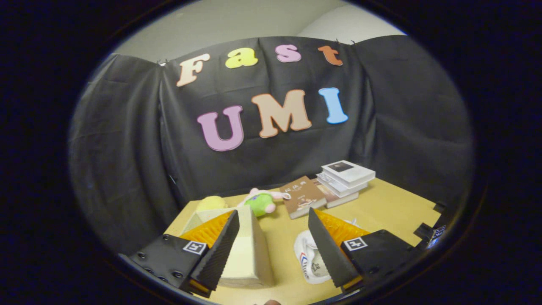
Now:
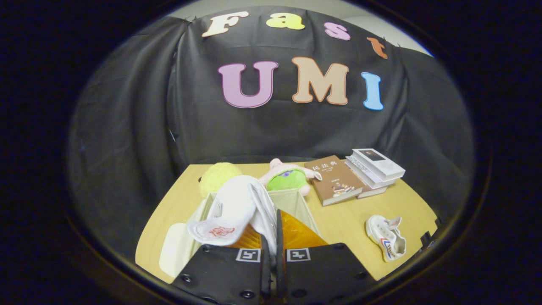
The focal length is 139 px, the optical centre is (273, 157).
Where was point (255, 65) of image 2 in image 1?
[224, 111]
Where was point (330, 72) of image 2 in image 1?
[288, 101]
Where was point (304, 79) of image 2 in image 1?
[265, 115]
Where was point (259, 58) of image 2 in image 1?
[226, 104]
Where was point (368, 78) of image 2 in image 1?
[325, 94]
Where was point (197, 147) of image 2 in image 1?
[194, 186]
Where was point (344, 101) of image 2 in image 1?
[308, 124]
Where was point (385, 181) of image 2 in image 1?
[353, 187]
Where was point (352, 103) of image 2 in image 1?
[316, 123]
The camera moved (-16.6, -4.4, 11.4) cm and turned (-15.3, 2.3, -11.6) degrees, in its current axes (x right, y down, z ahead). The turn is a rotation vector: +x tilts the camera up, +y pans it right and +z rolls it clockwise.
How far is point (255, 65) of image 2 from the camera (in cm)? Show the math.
Match in image 1: (224, 111)
Lens distortion: too large to triangulate
Estimated depth ≈ 58.8 cm
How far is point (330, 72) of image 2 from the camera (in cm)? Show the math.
Match in image 1: (288, 101)
Lens distortion: too large to triangulate
Estimated depth ≈ 60.7 cm
